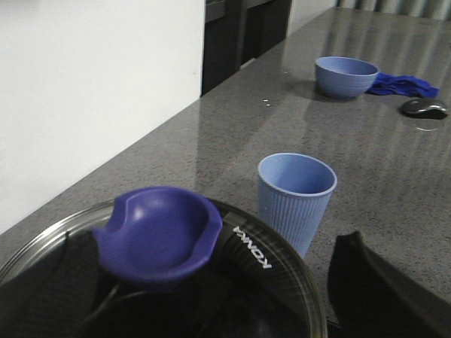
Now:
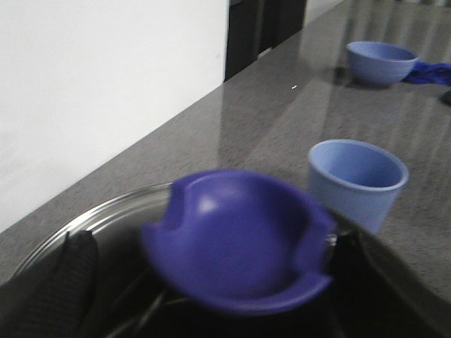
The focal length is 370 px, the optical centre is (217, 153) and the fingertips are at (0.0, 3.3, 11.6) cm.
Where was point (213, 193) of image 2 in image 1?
[145, 204]
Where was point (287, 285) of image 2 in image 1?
[181, 262]
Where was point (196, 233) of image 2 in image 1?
[130, 234]
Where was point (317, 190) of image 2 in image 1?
[264, 197]
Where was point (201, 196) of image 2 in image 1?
[136, 207]
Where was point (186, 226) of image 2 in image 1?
[123, 230]
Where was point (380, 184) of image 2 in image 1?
[314, 190]
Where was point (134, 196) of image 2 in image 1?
[97, 208]
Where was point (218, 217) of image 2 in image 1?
[147, 222]
